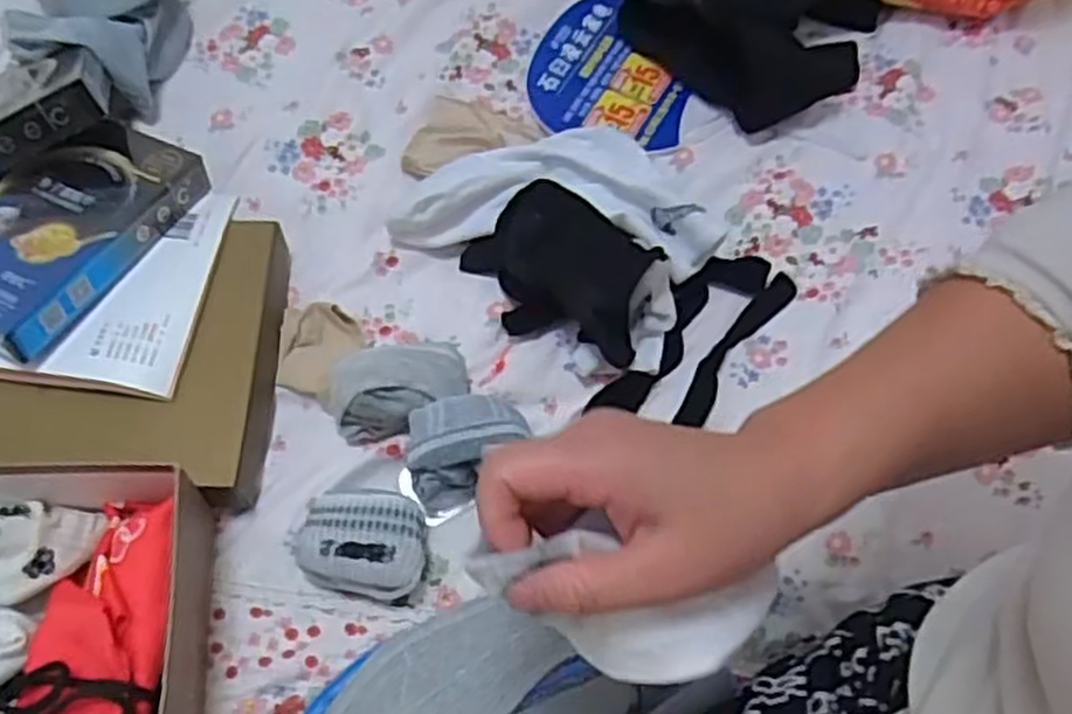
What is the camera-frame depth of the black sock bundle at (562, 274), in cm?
59.7
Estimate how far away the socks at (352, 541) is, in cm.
53.8
